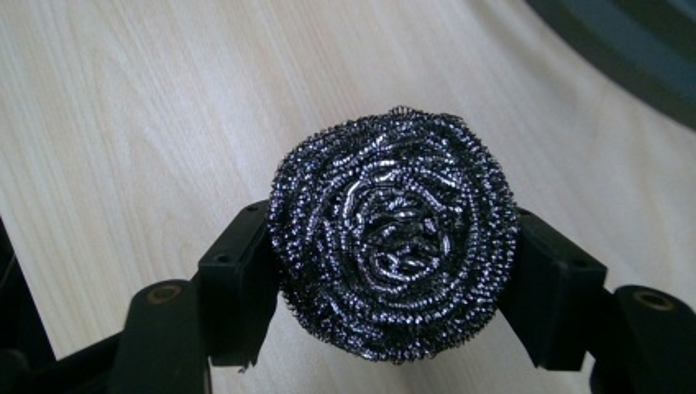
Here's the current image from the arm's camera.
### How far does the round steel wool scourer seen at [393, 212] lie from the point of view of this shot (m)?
About 0.063 meters

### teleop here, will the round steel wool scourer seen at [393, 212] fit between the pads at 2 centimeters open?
No

